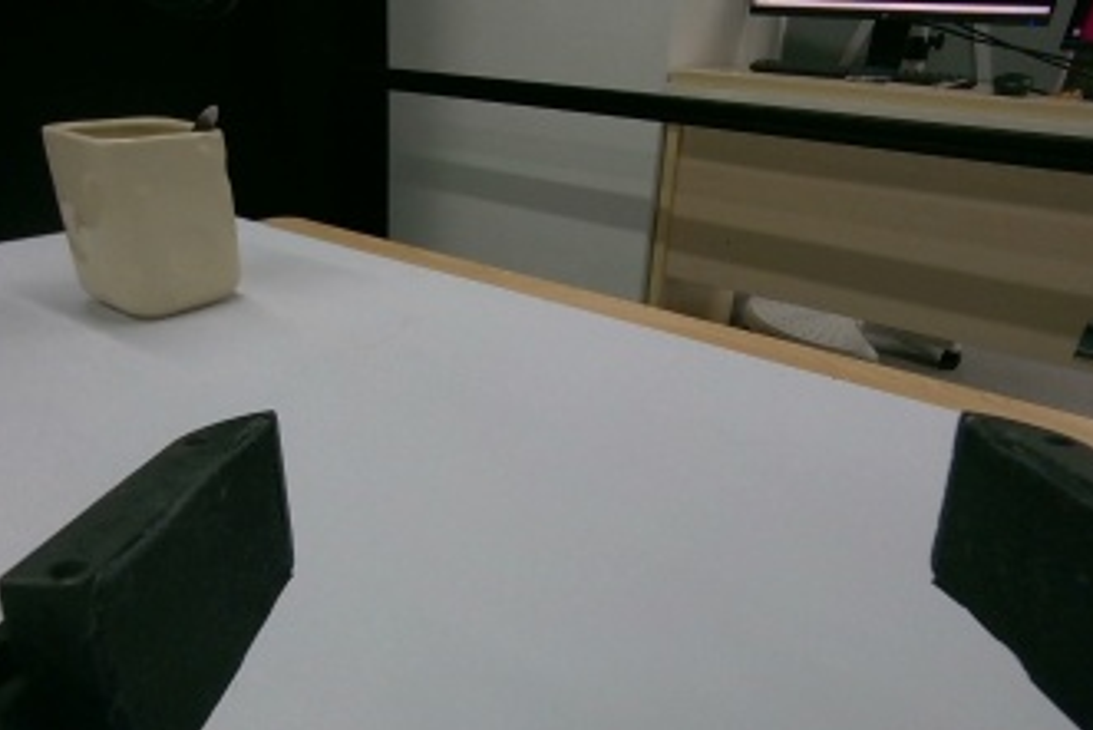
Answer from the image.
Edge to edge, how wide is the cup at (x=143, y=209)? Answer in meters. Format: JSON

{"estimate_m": 0.098}

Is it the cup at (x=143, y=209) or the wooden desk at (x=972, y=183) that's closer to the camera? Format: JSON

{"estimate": "cup"}

